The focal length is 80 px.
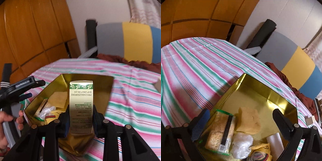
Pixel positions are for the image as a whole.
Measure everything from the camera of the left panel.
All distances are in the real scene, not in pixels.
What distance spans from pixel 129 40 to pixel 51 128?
1012 millimetres

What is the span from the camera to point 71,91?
0.318 ft

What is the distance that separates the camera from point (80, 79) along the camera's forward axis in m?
0.36

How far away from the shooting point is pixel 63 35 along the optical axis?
42.42 inches

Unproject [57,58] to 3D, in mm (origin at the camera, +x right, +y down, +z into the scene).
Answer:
(-339, -341, 1080)

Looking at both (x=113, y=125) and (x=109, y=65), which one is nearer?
(x=113, y=125)

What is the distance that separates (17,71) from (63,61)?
538mm

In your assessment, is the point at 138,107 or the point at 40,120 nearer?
the point at 138,107

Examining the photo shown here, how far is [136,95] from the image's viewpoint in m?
0.23

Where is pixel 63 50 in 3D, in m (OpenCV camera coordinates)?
(-0.275, -0.490, 1.134)

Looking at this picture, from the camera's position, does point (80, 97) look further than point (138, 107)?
No

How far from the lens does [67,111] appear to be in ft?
0.31

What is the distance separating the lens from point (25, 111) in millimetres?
228

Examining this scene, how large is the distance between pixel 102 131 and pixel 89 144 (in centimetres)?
13.3

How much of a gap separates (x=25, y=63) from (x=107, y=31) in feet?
3.53

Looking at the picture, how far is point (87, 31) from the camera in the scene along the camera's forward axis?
1046mm

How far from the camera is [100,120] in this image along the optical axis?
0.261 feet

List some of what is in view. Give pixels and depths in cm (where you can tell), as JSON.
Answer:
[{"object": "grey-yellow-blue panel", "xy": [135, 42], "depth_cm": 62.6}, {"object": "tin", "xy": [102, 89], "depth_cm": 30.1}, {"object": "green leaf band", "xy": [80, 86]}, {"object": "brown cloth", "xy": [144, 64], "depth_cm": 34.1}]
